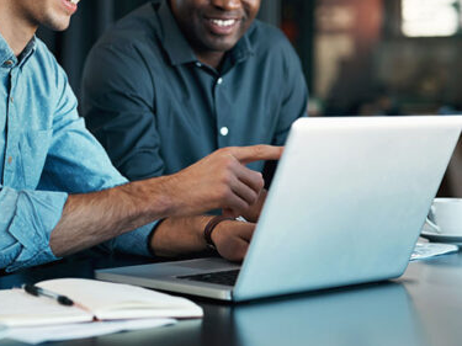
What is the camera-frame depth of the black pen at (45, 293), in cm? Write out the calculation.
Edges: (22, 286), (74, 303)
Actual size across the view ≈ 6.8 cm
Size in the image = sqrt((74 - 22)^2 + (303 - 286)^2) = 55 px
Focal length ≈ 940 px
Distance = focal length * actual size / size in the image = 940 * 6.8 / 55 = 116.2 cm
